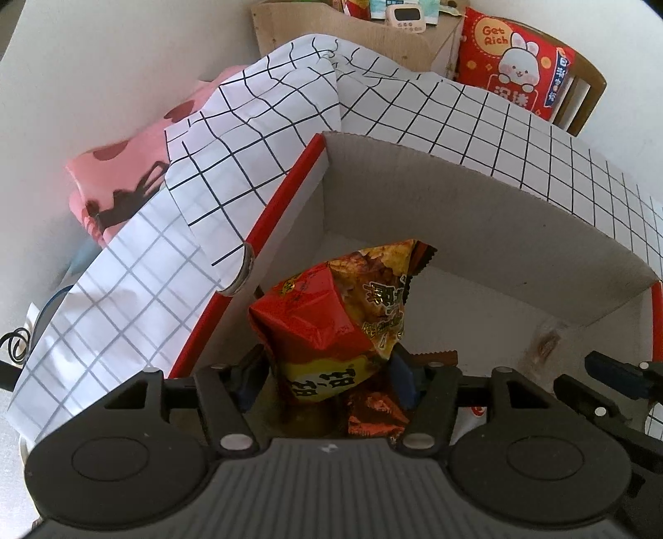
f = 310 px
What distance separates point (185, 254) from point (287, 327) in m? A rough figure will do.
0.19 metres
What distance separates the snack bag at (344, 319) from point (354, 305) in m? A rough figure will do.
0.01 metres
What distance separates point (505, 57) from point (394, 208) in m? A rough figure will do.
0.79 metres
What distance separates point (197, 202) from point (89, 160) in m? A rough figure will do.
0.21 metres
Which of point (185, 254) and the snack bag at (344, 319) is the camera farther from?
point (185, 254)
What is the distance between the camera and point (89, 160) in m? A rough figure will do.
0.30 metres
Is it point (394, 208) or point (287, 327) that's farther from the camera?
point (394, 208)
